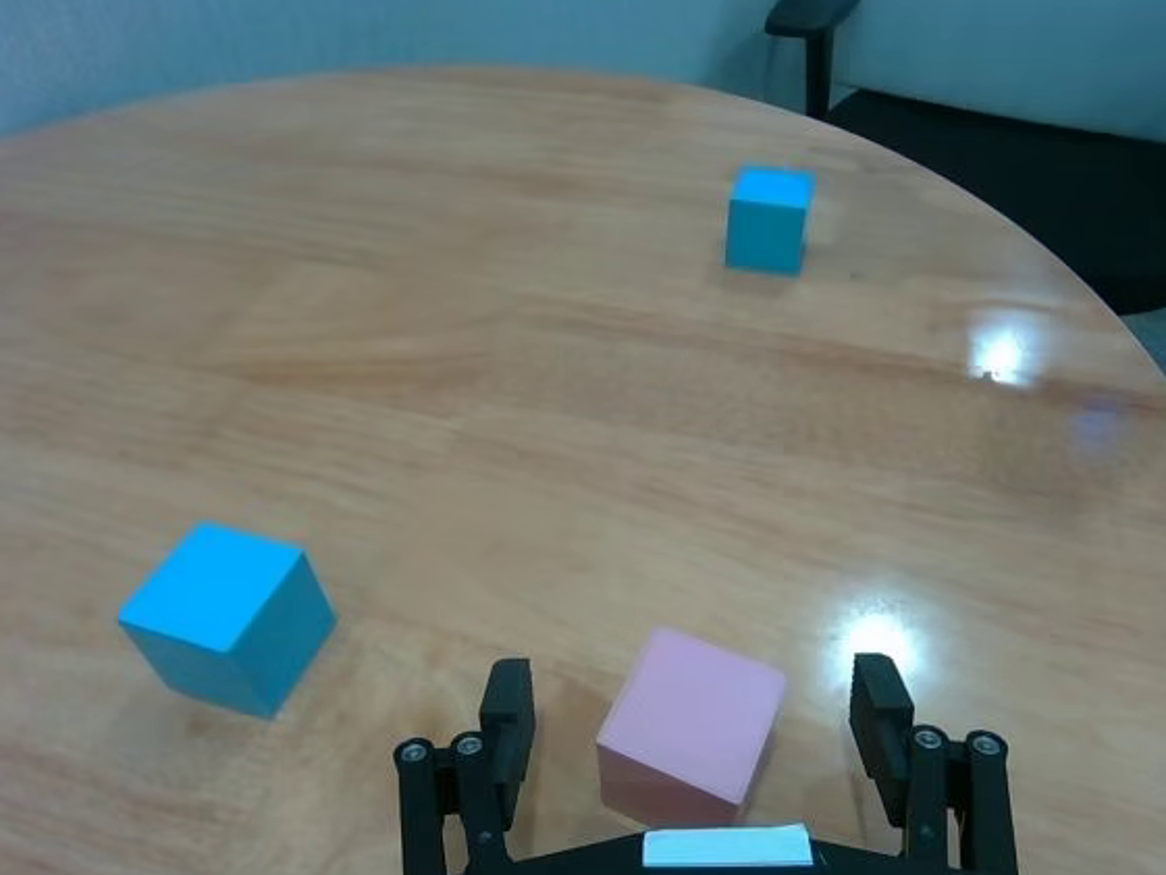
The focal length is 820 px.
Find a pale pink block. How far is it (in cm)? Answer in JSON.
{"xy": [693, 724], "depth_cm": 16.0}
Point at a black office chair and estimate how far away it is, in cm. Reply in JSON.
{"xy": [1067, 138], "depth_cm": 117.0}
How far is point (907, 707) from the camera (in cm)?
15.6
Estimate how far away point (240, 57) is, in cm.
52.9
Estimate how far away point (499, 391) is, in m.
0.278
